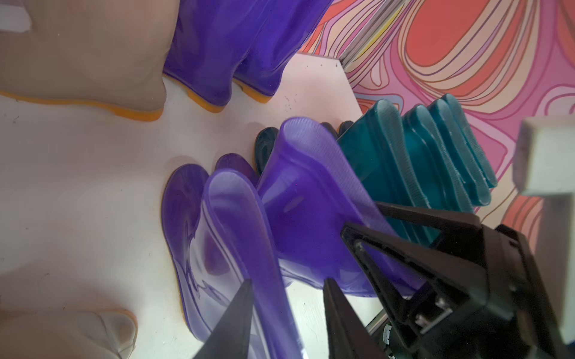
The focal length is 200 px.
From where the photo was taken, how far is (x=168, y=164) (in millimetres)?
354

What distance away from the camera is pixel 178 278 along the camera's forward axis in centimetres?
30.8

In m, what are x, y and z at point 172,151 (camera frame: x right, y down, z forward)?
(-0.209, -0.043, 0.363)

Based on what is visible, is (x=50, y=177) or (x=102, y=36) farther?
(x=50, y=177)

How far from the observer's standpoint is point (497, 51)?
17.97 inches

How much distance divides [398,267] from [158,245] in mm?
328

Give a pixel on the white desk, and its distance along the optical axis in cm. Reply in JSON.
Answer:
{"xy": [93, 174], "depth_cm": 29.9}

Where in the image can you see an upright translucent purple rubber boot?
(236, 224)

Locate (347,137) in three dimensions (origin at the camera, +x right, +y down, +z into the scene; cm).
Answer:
(7.7, -4.7, 26.1)

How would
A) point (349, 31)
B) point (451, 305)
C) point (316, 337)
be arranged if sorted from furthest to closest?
point (349, 31) > point (316, 337) > point (451, 305)

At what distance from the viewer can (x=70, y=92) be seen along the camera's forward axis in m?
0.285

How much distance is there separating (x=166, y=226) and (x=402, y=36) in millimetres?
783

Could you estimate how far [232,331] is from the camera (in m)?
0.064

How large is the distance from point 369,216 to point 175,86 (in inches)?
16.83

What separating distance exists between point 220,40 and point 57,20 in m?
0.171

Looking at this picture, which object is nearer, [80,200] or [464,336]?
[464,336]

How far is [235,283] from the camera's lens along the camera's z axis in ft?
0.382

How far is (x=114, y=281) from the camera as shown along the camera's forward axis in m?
0.275

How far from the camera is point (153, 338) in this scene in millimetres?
275
